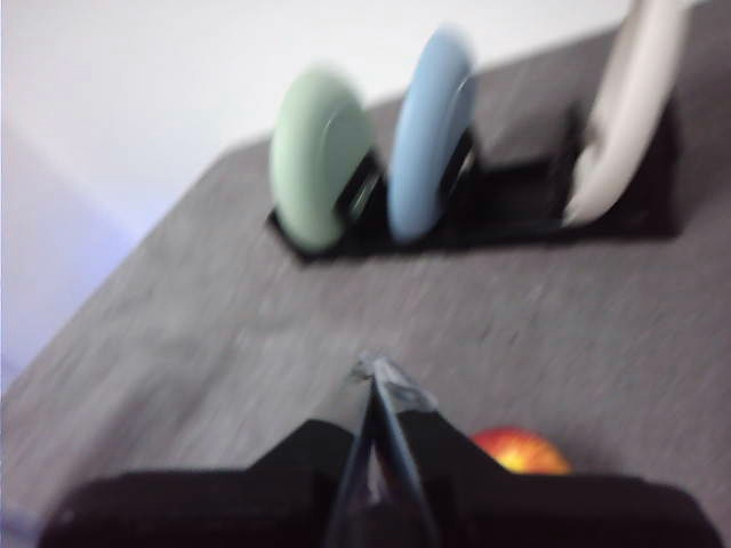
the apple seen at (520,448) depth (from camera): 10.9 inches
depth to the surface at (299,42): 35.0 inches
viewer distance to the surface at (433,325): 18.0 inches
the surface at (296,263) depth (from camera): 25.6 inches
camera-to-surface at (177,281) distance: 30.9 inches
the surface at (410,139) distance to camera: 15.7 inches
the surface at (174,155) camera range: 47.0 inches
